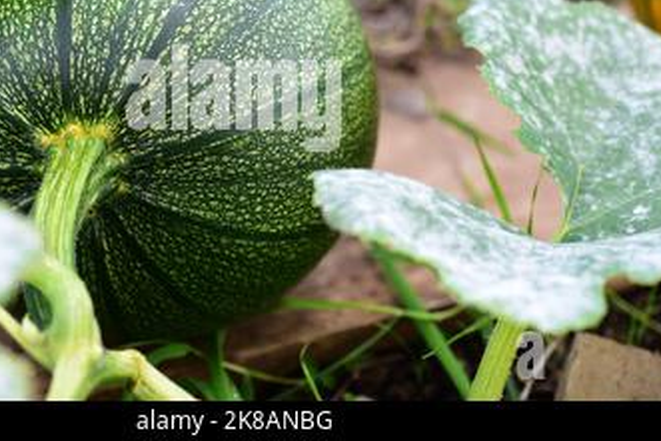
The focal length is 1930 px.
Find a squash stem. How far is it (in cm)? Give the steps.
Pixel: (72, 186)
Edge pixels: (54, 256), (88, 128)
Apparent size = √((88 - 54)² + (256 - 128)²) = 132 px
True size ≈ 5.0 cm
Depth = focal length · true size / apparent size = 1930 · 5.0 / 132 = 73.1 cm
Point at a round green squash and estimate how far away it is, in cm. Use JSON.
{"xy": [74, 76], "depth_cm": 75.5}
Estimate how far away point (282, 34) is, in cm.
77.7
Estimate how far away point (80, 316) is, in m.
0.635
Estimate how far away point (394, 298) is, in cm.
88.2
